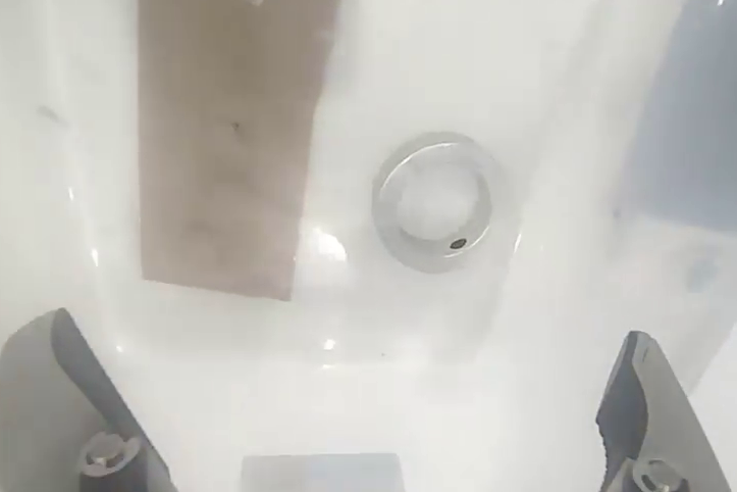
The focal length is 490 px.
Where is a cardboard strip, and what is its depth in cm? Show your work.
Position in the image: (225, 113)
Opposite edges: (137, 28), (333, 38)
Apparent span = √((333 - 137)² + (38 - 28)²) = 196 px
Physical span ≈ 6.4 cm
Distance from the camera = focal length × physical span / apparent span = 490 × 6.4 / 196 = 16.0 cm
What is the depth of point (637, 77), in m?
0.17
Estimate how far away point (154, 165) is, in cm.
17.8
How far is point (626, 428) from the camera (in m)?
0.10
